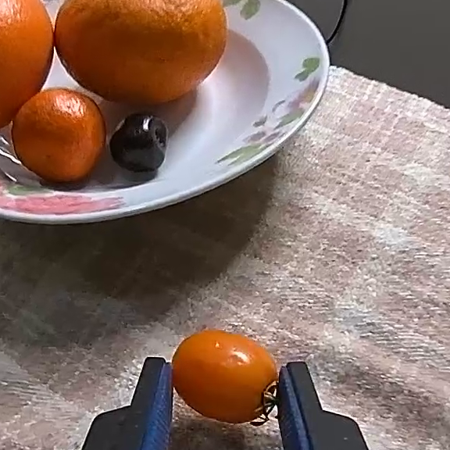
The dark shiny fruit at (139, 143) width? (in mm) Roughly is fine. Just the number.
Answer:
23
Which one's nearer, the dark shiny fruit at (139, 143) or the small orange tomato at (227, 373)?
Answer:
small orange tomato
